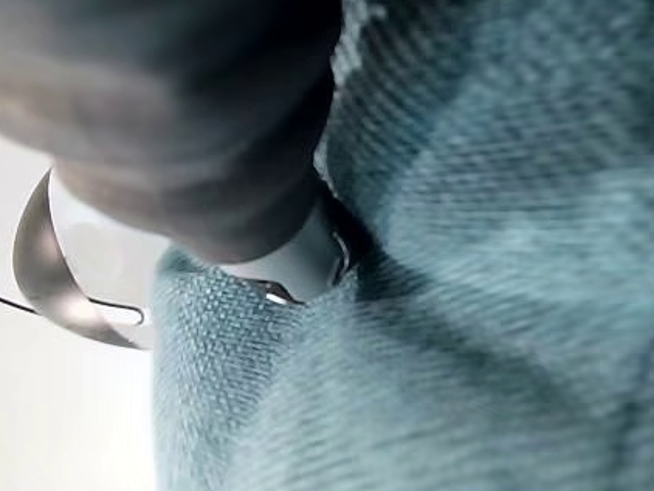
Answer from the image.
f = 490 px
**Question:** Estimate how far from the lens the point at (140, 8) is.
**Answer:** About 4.9 cm from the camera.

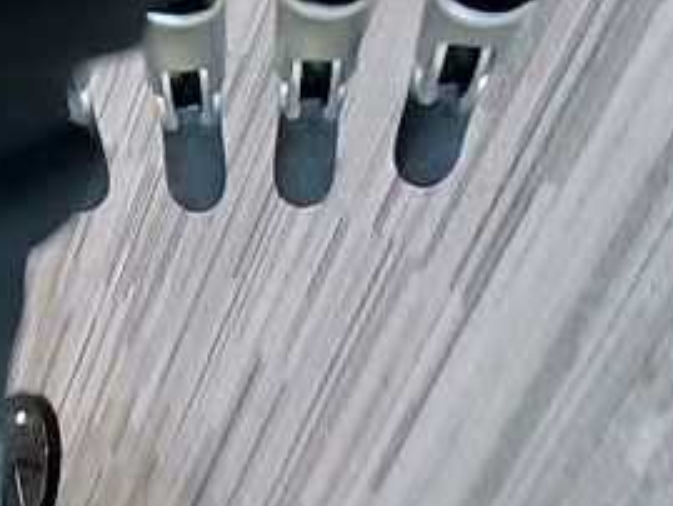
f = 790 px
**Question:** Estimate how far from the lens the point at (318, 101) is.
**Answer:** About 16.5 cm from the camera.

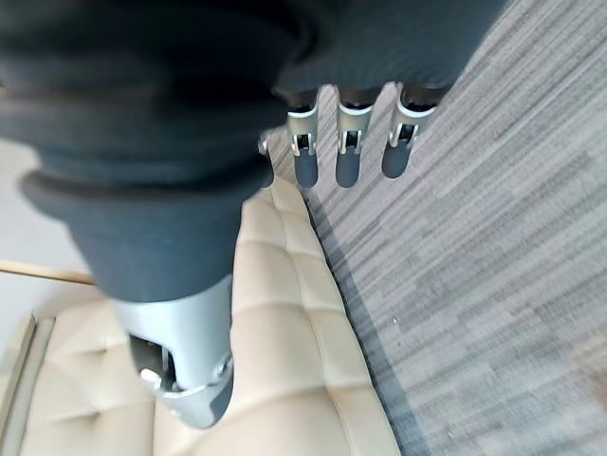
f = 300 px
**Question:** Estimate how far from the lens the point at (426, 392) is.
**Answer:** About 59.7 cm from the camera.

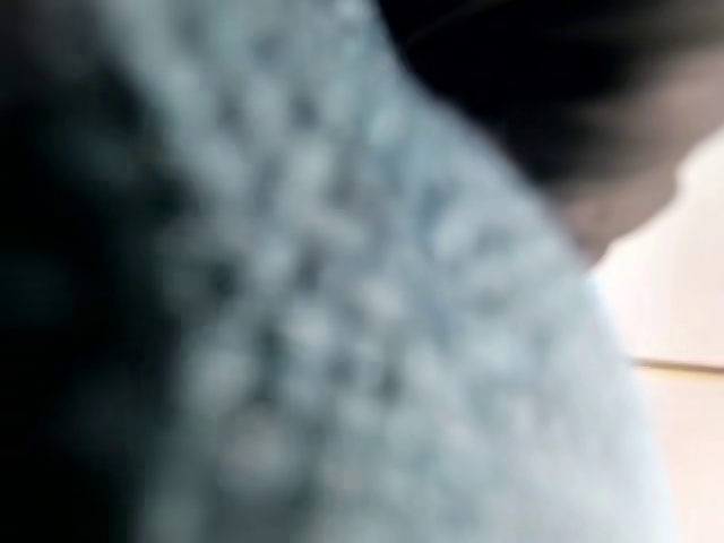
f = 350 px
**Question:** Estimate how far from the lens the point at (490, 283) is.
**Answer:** About 6.2 cm from the camera.

